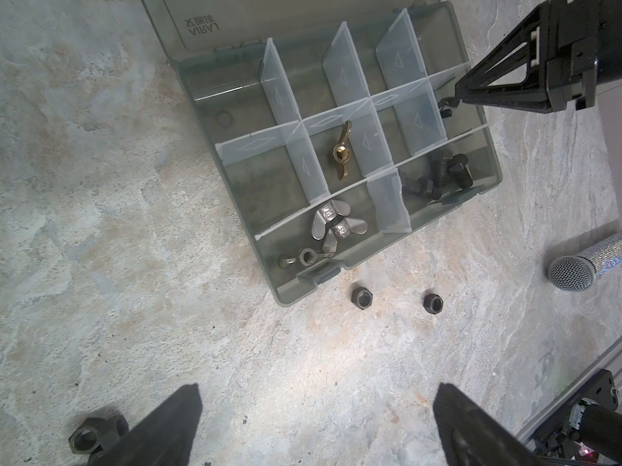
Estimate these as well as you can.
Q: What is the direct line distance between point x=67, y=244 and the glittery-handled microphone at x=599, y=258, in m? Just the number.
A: 0.658
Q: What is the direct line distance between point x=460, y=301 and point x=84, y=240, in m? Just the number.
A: 0.416
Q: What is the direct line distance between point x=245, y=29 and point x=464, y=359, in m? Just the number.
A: 0.450
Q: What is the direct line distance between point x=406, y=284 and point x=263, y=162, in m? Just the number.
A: 0.215
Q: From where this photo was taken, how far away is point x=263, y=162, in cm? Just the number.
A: 26.8
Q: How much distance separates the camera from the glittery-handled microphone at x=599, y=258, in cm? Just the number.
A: 38.2
